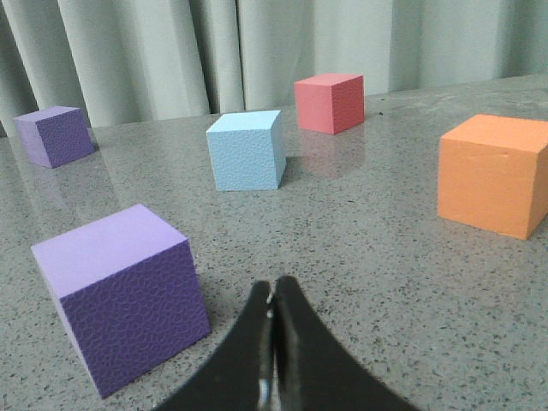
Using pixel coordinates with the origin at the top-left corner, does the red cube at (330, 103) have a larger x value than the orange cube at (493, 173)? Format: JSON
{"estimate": "no"}
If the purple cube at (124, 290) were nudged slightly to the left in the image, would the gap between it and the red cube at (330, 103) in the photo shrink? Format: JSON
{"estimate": "no"}
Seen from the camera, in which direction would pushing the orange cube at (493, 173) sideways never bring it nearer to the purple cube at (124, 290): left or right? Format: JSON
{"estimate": "right"}
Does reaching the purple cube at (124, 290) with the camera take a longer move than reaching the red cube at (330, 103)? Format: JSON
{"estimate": "no"}
